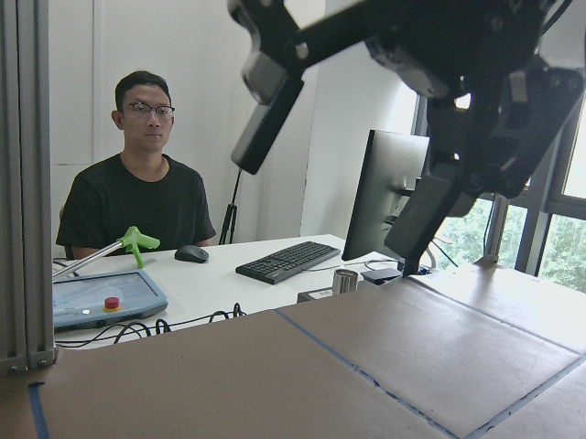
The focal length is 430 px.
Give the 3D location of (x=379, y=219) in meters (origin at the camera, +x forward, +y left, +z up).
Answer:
(1.131, -0.228, 0.005)

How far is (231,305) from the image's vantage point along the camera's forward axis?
1.039 metres

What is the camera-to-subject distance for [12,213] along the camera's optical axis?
493mm

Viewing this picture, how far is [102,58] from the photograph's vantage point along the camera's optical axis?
2.346 meters

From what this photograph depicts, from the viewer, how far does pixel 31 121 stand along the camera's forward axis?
1.593 feet

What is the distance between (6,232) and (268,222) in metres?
2.217

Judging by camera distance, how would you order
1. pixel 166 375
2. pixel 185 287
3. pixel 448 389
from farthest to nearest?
pixel 185 287
pixel 448 389
pixel 166 375

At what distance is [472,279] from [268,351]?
0.684m

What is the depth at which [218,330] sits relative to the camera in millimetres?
703

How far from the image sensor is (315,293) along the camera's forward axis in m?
1.003

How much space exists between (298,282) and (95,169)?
0.751 meters

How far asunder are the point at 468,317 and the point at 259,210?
2001 millimetres

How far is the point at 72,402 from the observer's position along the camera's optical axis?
0.497 meters

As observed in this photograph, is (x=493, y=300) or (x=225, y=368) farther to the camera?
(x=493, y=300)

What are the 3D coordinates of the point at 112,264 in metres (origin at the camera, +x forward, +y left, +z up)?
(1.215, 0.517, -0.122)

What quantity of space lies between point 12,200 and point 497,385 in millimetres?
695

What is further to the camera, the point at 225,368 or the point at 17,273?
the point at 225,368

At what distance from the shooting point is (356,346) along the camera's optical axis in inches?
27.63

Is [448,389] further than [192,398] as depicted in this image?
Yes

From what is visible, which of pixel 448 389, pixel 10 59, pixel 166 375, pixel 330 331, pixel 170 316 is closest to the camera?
pixel 10 59

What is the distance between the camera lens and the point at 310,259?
1412mm

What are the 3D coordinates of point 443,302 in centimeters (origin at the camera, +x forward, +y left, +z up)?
(93.5, -33.0, -17.6)

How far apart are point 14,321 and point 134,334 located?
0.338m
